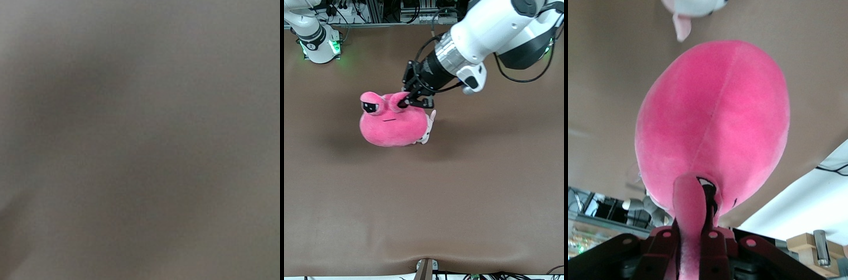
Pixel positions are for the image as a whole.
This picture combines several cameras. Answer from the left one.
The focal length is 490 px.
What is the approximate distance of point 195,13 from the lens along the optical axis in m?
0.555

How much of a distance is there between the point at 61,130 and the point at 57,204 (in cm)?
11.0

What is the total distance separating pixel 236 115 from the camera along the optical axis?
61.5cm

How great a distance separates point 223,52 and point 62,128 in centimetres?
20.4

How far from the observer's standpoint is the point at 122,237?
0.677m

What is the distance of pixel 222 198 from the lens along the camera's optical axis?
66.5 cm

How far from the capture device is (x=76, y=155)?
2.017 ft

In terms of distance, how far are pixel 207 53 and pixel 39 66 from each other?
19.0 centimetres

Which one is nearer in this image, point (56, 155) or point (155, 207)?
point (56, 155)

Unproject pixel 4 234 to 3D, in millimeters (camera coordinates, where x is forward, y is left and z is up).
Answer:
(656, 188, -131)

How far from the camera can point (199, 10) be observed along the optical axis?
554 millimetres

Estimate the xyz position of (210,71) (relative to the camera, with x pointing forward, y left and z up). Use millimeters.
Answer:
(586, -76, 78)

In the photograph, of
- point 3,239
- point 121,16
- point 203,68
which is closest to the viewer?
point 121,16

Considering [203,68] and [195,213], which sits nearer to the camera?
[203,68]

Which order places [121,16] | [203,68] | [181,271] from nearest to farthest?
[121,16], [203,68], [181,271]

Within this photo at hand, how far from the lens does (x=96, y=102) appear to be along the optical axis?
586mm

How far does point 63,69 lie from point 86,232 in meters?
0.234

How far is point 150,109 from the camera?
59.8 cm

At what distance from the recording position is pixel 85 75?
0.570 metres

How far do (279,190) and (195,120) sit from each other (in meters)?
0.150

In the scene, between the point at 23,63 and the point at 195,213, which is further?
the point at 195,213

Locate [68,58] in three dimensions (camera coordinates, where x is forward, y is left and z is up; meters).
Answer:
(0.558, 0.082, 0.093)

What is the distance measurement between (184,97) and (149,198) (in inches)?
5.67
